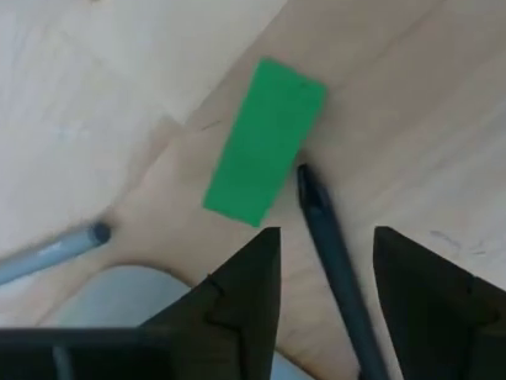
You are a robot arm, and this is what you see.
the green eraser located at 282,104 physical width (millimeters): 19
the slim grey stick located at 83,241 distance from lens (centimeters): 13
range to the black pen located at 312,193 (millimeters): 121
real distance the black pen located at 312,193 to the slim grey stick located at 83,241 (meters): 0.08
